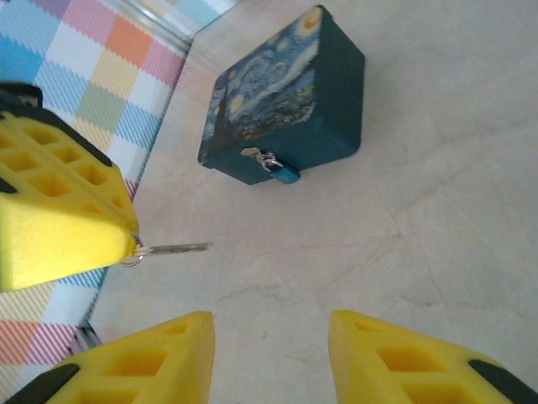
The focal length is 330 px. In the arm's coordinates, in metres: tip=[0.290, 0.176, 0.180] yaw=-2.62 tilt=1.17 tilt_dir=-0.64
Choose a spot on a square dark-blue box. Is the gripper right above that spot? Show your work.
Square dark-blue box: at (288, 101)
Spot straight below the gripper: (463, 366)
Error right in the image ~ -0.057 m
Error up in the image ~ 0.209 m
Image right, in the arm's axes = (cos(yaw), sin(yaw)) = (cos(-2.62), sin(-2.62)) = (-0.867, -0.498)
Image up, in the arm's axes = (-sin(yaw), cos(yaw)) = (0.498, -0.867)
Move = error right * image right + error up * image up = -0.057 * (-0.867, -0.498) + 0.209 * (0.498, -0.867) = (0.154, -0.153) m
Target = tip + move = (0.290, 0.176) + (0.154, -0.153) = (0.444, 0.023) m
Length of the move = sqrt(0.154**2 + (-0.153)**2) = 0.217 m
Lined up (within 0.02 m)? 0.217 >= 0.02, so no
